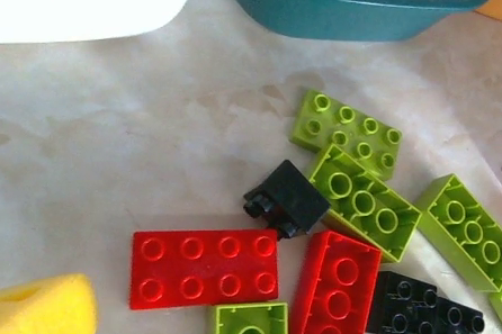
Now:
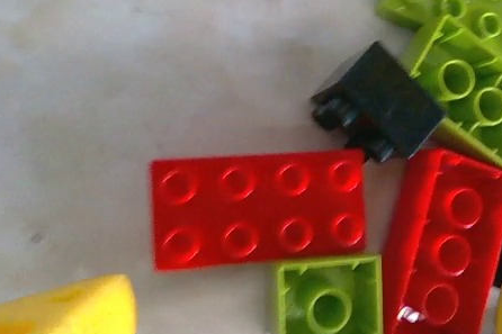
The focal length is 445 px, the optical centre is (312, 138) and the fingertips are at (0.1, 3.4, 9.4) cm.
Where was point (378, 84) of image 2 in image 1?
[287, 186]
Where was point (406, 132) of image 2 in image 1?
[305, 217]
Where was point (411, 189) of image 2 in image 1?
[310, 259]
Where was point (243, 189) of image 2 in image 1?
[196, 253]
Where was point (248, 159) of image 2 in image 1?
[200, 232]
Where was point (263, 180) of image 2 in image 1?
[210, 247]
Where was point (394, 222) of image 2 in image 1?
[299, 283]
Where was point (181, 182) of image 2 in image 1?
[154, 246]
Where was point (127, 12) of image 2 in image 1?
[123, 134]
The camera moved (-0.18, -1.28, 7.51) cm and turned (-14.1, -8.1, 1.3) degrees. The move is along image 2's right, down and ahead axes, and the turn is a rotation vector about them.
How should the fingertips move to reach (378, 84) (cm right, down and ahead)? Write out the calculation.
Match in image 1: (287, 186)
Lens distortion: small
Without the rotation = (287, 186) rotated by (14.1, 8.1, -1.3) degrees = (350, 76)
Disparity in x = 350 − 378 = -28 px
Pixels from centre = 350 − 312 = 38 px
Depth = (focal length × move right − pixels from centre × move ahead) / disparity = (445 × (-0.18) − 38 × 7.51) / (-28) = (-80.1 − 285.38) / (-28) = -365.48 / (-28) = 13.1 cm
Right of the camera = (x − centre x) × depth / focal length = (378 − 312) × 13.1 / 445 = 1.9 cm
Down from the camera = (y − centre y) × depth / focal length = (84 − 138) × 13.1 / 445 = -1.6 cm
Offset = (right, down, depth) − fingertips = (1.9, -1.6, 13.1) − (0.1, 3.4, 9.4) = (1.8, -5.0, 3.7) cm
Between the fingers? no
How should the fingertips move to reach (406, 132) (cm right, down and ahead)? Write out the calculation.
Match in image 1: (305, 217)
Lens distortion: small
Without the rotation = (305, 217) rotated by (14.1, 8.1, -1.3) degrees = (369, 106)
Disparity in x = 369 − 406 = -37 px
Pixels from centre = 369 − 312 = 57 px
Depth = (focal length × move right − pixels from centre × move ahead) / disparity = (445 × (-0.18) − 57 × 7.51) / (-37) = (-80.1 − 428.07) / (-37) = -508.17 / (-37) = 13.7 cm
Right of the camera = (x − centre x) × depth / focal length = (406 − 312) × 13.7 / 445 = 2.9 cm
Down from the camera = (y − centre y) × depth / focal length = (132 − 138) × 13.7 / 445 = -0.2 cm
Offset = (right, down, depth) − fingertips = (2.9, -0.2, 13.7) − (0.1, 3.4, 9.4) = (2.8, -3.6, 4.3) cm
Between the fingers? no
